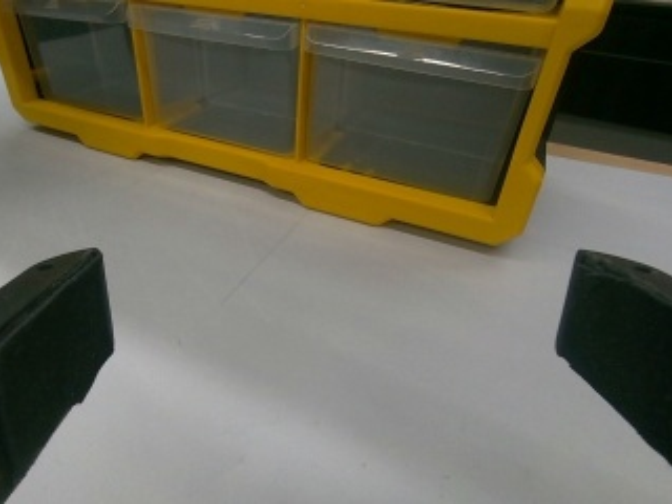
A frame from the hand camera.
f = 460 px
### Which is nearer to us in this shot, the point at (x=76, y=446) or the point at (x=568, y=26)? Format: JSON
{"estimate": "point at (x=76, y=446)"}

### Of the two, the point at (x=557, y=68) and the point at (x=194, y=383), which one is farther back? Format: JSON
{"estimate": "point at (x=557, y=68)"}

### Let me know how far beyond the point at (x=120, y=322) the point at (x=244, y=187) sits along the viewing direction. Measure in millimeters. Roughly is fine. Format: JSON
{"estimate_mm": 109}

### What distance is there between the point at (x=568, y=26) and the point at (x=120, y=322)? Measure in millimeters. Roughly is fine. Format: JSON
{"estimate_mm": 228}

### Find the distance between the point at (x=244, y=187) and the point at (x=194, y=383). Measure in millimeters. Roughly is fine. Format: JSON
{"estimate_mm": 161}

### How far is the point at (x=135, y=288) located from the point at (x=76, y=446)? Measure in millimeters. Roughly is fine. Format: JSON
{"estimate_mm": 83}

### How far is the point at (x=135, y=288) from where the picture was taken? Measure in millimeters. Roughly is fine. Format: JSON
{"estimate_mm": 214}

